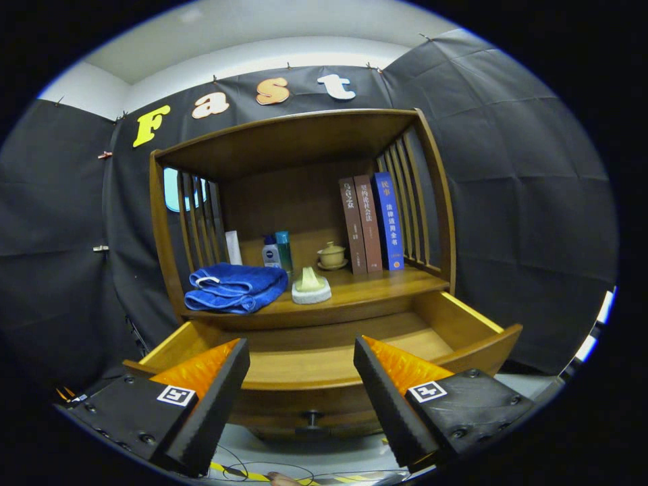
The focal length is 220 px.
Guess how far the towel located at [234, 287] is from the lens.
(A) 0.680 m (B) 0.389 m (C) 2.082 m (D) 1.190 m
(B) 0.389 m
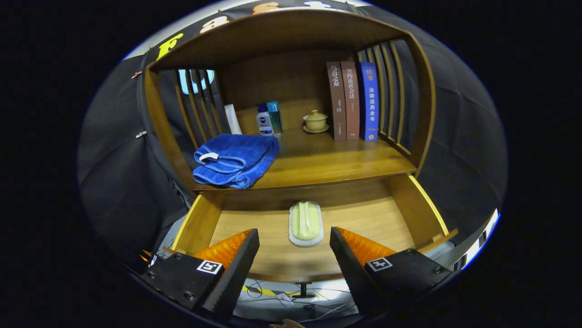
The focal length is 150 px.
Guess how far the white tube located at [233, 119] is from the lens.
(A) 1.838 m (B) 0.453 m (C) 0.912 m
(B) 0.453 m
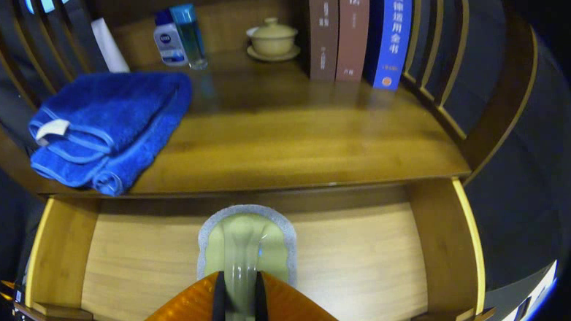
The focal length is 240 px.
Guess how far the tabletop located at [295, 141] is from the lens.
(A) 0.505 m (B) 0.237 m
(B) 0.237 m
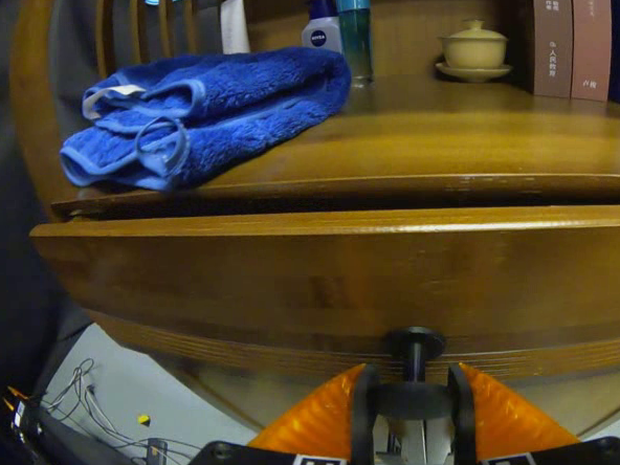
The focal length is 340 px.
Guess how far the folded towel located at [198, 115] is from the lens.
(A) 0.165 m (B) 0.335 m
(A) 0.165 m
